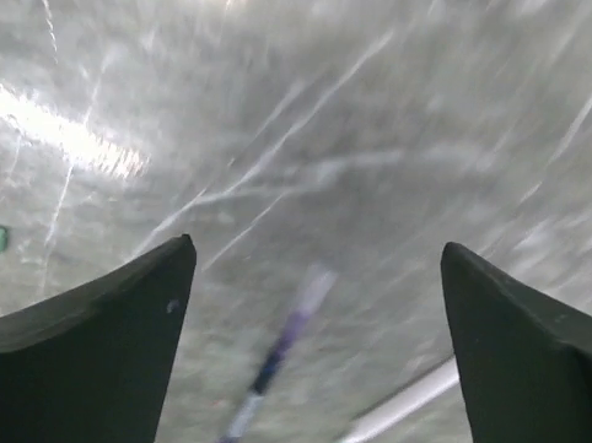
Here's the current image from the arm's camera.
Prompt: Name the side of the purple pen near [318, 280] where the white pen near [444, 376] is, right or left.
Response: right

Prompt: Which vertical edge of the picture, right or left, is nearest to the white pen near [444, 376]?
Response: right

